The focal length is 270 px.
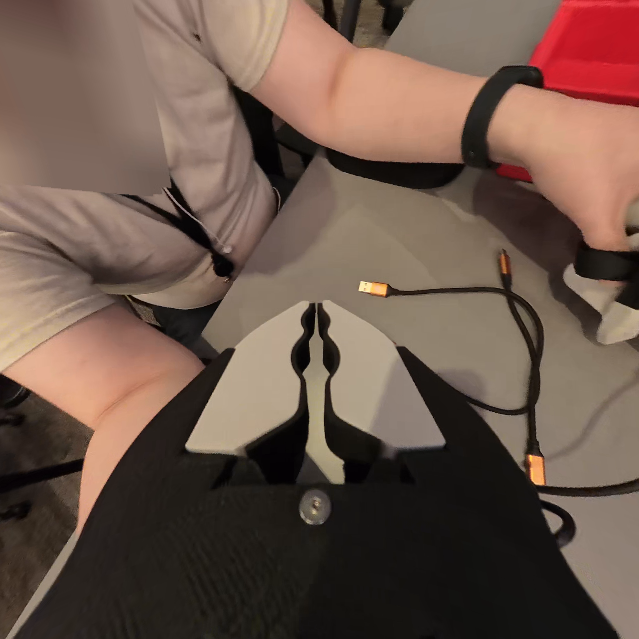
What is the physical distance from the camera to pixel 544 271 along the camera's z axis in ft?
0.878

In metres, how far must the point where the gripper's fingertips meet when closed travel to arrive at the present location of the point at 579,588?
0.121

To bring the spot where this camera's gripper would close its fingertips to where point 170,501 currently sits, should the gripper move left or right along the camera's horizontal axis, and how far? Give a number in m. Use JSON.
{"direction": "left", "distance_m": 0.029}

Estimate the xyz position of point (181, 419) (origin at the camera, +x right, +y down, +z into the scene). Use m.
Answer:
(-0.037, 0.026, 0.071)

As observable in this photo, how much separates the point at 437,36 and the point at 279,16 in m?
0.296

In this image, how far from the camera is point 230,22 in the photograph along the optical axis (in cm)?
25.1

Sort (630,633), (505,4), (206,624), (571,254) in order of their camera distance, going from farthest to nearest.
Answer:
1. (505,4)
2. (571,254)
3. (630,633)
4. (206,624)

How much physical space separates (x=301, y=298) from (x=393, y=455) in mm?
269

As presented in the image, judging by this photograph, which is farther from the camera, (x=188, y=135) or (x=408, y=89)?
(x=188, y=135)

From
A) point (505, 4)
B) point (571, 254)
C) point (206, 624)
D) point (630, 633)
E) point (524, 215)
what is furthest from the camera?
point (505, 4)

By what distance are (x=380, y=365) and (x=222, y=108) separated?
0.371 meters

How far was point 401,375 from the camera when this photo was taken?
84mm

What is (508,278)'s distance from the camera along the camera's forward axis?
0.874 ft

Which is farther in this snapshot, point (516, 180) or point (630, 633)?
point (516, 180)

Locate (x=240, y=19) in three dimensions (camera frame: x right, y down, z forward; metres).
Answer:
(-0.074, -0.280, 0.250)

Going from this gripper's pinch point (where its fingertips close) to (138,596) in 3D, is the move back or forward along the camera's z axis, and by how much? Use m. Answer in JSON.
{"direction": "back", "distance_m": 0.105}

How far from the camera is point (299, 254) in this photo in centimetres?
34.3

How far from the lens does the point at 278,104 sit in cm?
30.8

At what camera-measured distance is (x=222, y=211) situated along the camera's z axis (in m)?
0.383

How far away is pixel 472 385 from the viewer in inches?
9.94

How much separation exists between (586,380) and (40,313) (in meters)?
0.452

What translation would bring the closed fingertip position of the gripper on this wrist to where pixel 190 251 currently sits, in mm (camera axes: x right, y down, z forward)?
(-176, -86, 223)

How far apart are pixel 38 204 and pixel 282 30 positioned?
276 millimetres

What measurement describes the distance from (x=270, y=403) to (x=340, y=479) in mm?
223

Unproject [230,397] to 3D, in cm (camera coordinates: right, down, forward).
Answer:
(-2.6, 2.2, 7.7)

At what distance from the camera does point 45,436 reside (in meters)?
1.181
